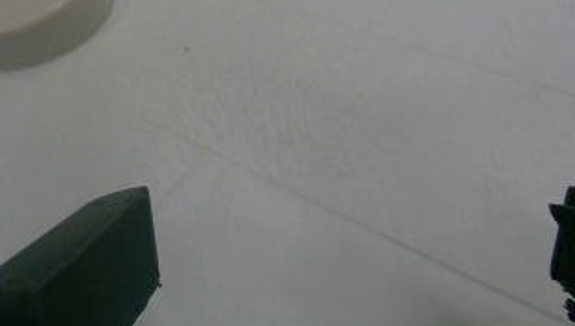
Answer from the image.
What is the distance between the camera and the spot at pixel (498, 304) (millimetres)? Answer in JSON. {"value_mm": 120}
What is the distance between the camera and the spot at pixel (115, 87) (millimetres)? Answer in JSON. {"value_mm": 201}
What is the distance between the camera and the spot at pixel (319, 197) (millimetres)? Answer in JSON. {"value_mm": 150}
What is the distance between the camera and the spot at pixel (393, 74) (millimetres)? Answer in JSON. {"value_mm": 179}
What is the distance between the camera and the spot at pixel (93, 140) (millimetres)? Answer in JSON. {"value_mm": 184}
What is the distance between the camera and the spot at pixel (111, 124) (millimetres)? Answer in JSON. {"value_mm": 188}
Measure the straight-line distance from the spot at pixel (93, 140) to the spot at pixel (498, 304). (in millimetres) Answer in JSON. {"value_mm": 175}
